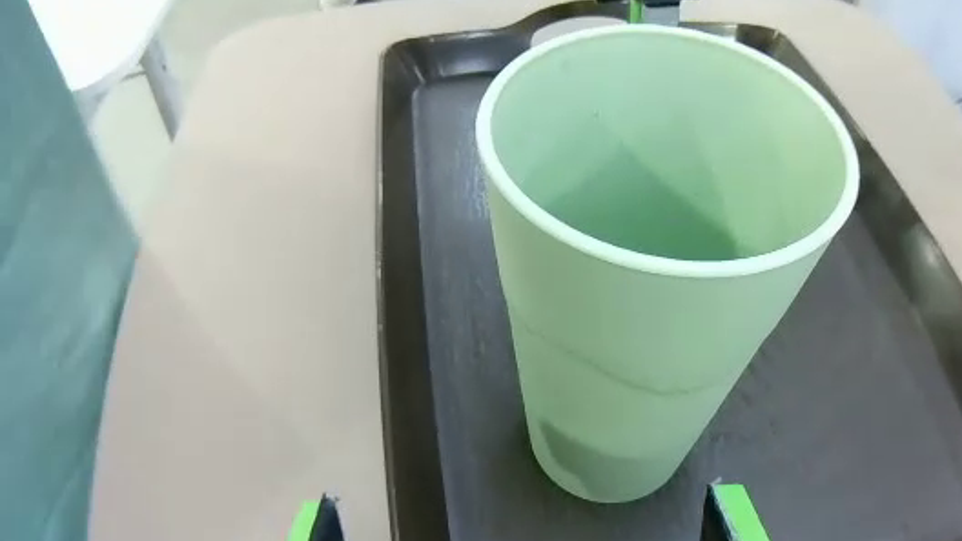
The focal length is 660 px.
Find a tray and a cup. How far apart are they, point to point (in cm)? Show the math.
Tray: at (875, 421), depth ≈ 28.6 cm
Cup: at (656, 272), depth ≈ 12.1 cm
Gap across the image ≈ 13.9 cm
Depth gap = 28.6 - 12.1 = 16.5 cm
Total distance = √(gap across the image² + depth gap²) = √(13.9² + 16.5²) = 21.6 cm
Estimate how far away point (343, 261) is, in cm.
32.6
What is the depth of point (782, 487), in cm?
26.5
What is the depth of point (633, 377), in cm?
15.8
